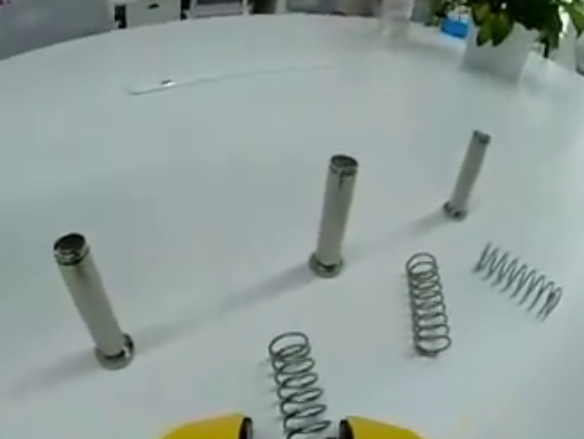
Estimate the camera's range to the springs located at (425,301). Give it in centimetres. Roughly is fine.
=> Somewhere near 17 centimetres.
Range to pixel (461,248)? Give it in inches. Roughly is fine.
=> Depth: 8 inches.
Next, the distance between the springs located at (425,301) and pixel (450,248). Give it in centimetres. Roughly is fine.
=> Estimated: 5 centimetres.
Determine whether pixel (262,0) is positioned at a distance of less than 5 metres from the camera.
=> yes
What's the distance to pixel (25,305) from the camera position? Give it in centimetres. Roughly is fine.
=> It's about 15 centimetres away.
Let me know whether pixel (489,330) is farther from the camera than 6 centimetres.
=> yes
